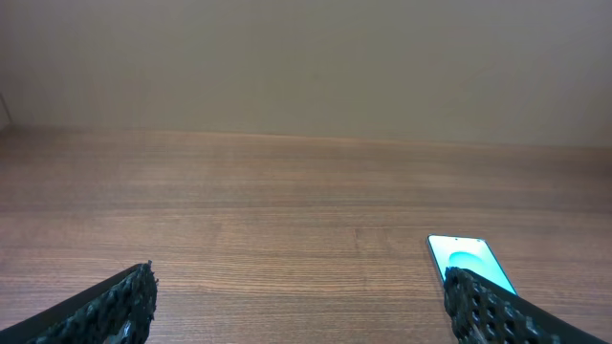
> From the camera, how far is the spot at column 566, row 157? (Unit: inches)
24.0 in from the camera.
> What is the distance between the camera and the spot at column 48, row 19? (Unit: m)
0.494 m, roughly.
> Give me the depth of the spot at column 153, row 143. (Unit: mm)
About 562 mm.
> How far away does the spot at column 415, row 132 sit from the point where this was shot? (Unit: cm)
62.2 cm or so.
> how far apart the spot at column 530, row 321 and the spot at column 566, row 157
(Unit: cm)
Just about 72.4 cm.
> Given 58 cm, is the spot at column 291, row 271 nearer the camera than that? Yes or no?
Yes.
